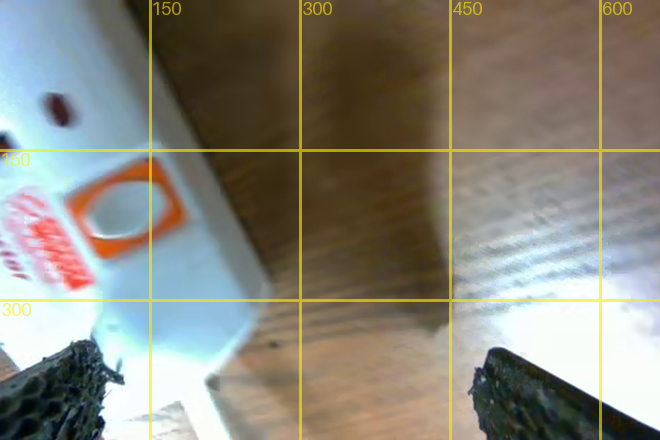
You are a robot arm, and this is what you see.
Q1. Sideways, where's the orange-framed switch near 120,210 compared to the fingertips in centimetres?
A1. From here, 3.6cm left.

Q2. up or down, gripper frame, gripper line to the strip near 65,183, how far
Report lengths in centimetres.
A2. You need 4.4cm up.

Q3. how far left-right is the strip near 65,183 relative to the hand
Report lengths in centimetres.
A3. That's 4.7cm left.

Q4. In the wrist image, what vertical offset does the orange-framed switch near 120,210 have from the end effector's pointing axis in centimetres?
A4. Moving 3.8cm up aligns it.

